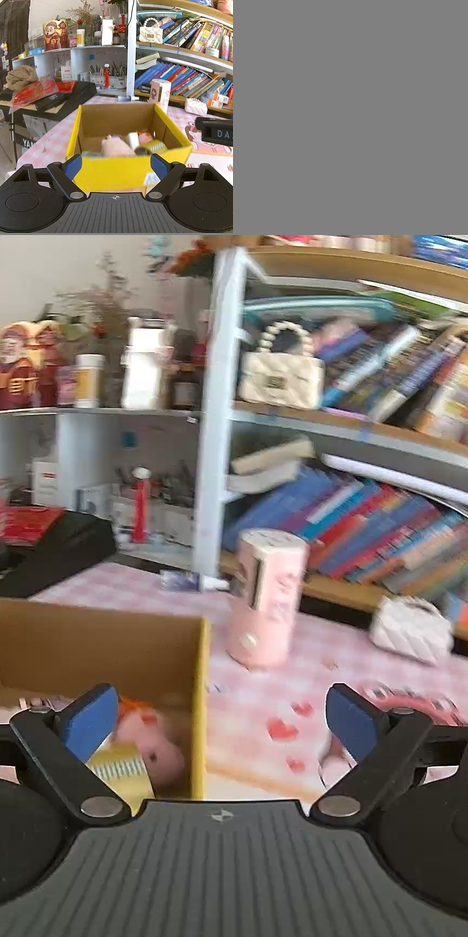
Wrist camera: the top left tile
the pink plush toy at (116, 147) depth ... 11.2 inches.
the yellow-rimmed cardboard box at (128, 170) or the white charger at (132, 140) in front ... The yellow-rimmed cardboard box.
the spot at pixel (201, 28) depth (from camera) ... 20.3 inches.
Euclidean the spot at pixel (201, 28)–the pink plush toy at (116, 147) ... 30.4 inches.
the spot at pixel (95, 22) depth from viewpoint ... 28.3 inches.
